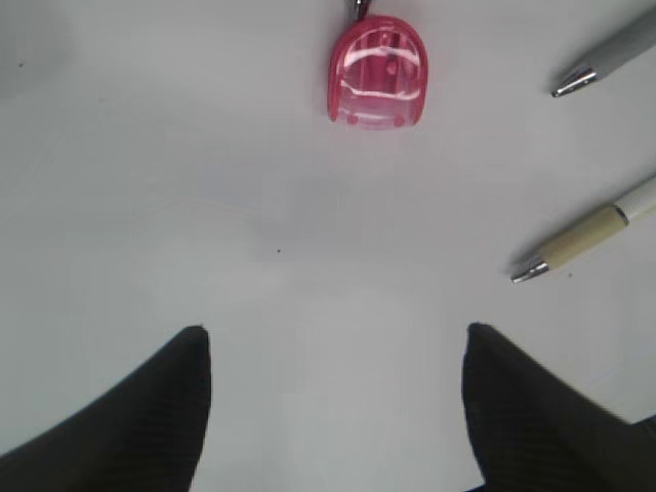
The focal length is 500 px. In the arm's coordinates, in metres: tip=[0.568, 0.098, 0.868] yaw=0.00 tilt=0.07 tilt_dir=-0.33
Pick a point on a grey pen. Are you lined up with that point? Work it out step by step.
Grey pen: at (637, 38)
Where the gripper would land: (318, 210)
Offset right in the image ≈ 0.122 m
Offset up in the image ≈ 0.070 m
Image right, in the arm's axes = (cos(yaw), sin(yaw)) = (cos(0.00), sin(0.00)) = (1.000, 0.000)
Image up, in the arm's axes = (-sin(yaw), cos(yaw)) = (0.000, 1.000)
Move = offset right × image right + offset up × image up = 0.122 × (1.000, 0.000) + 0.070 × (0.000, 1.000) = (0.122, 0.070) m
Goal = tip + move = (0.568, 0.098) + (0.122, 0.070) = (0.690, 0.168) m
Distance to move = √(0.122² + 0.070²) = 0.141 m
Lined up (within 0.02 m)? 0.141 ≥ 0.02, so no
